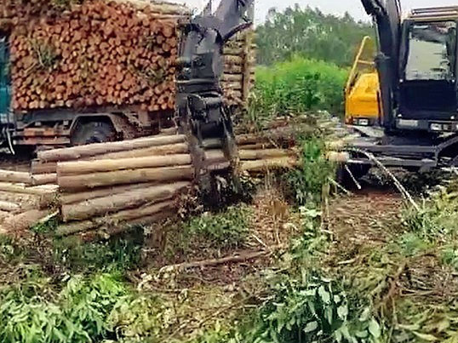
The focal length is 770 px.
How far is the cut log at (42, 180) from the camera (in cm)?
618.0
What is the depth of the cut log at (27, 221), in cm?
599.6
